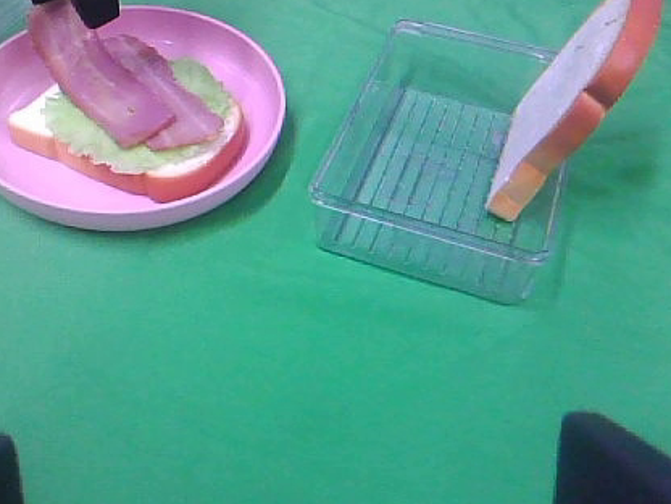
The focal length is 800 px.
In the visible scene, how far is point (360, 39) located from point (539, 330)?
288 mm

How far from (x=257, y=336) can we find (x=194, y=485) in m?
0.090

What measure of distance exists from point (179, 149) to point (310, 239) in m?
0.097

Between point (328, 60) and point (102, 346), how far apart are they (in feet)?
0.966

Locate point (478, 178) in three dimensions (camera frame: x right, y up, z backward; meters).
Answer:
(0.092, 0.047, -0.532)

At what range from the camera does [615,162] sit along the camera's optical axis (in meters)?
0.554

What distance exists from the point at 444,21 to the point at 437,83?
0.287ft

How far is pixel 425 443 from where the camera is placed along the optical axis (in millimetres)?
398

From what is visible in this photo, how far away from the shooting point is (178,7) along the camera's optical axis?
2.103 ft

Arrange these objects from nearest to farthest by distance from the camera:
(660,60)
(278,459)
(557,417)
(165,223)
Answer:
(278,459) → (557,417) → (165,223) → (660,60)

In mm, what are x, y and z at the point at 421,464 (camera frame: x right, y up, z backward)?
(41, -102, -390)

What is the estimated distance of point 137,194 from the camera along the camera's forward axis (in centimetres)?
48.7

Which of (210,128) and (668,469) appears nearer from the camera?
(668,469)

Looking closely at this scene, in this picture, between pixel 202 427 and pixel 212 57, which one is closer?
pixel 202 427

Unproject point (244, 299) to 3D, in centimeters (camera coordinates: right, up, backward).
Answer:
(-5.1, -2.7, -44.8)

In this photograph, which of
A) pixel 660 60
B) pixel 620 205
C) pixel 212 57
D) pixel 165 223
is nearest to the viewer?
pixel 165 223

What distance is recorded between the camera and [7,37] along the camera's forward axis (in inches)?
23.31

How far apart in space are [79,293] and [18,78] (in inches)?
7.26

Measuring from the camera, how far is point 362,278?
0.466 metres

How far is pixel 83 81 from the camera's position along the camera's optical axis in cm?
50.1

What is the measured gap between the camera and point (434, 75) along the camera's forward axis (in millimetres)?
595

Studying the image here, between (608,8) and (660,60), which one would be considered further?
(660,60)

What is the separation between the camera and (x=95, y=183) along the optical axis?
49.3 centimetres
